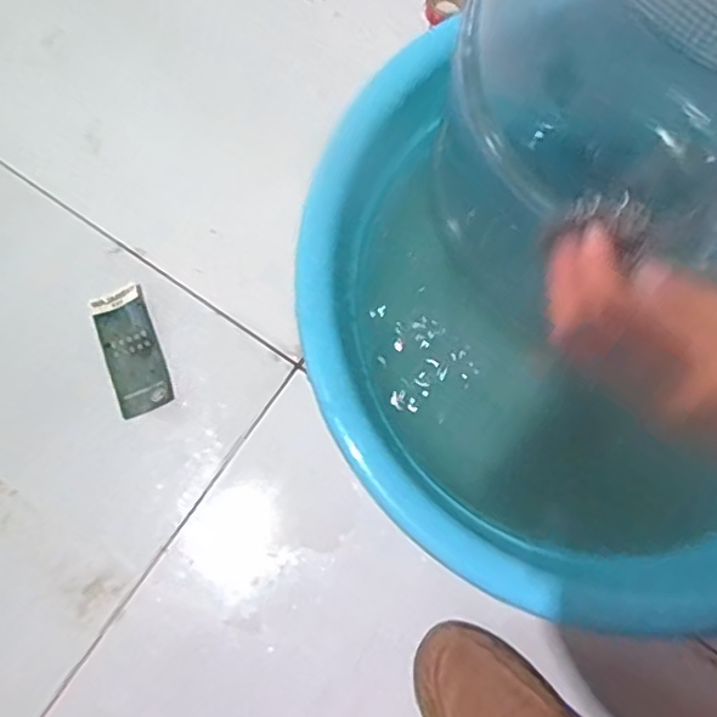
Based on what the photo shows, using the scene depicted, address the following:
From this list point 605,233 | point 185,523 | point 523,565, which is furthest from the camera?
point 185,523

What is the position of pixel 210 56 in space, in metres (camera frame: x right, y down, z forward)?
(-0.148, -0.303, 0.684)

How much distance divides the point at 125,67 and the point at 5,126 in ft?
0.43

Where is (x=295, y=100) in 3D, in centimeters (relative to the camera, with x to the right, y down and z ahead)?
(-6.2, -25.6, 67.8)

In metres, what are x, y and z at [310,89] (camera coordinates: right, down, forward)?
(-0.048, -0.268, 0.679)

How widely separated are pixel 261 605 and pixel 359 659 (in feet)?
0.32

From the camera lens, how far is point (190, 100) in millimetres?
674

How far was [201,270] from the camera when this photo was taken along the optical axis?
0.64 meters

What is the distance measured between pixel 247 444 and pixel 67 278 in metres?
0.23

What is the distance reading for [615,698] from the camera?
56.5cm

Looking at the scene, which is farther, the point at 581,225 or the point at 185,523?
the point at 185,523

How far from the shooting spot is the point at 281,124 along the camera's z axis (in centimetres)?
67.3

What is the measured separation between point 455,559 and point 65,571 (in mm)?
344

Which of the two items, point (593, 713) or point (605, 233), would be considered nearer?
point (605, 233)

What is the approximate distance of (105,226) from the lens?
0.64 meters

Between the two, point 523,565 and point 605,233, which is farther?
point 523,565

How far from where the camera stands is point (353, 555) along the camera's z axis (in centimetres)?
59.0

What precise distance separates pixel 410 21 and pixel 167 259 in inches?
13.82

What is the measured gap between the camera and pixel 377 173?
0.49 m

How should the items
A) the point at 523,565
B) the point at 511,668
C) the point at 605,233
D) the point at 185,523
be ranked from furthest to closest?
the point at 185,523 > the point at 511,668 > the point at 523,565 > the point at 605,233

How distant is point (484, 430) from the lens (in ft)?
1.85

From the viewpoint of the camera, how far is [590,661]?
1.886 ft

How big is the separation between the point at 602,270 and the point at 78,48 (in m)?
0.61
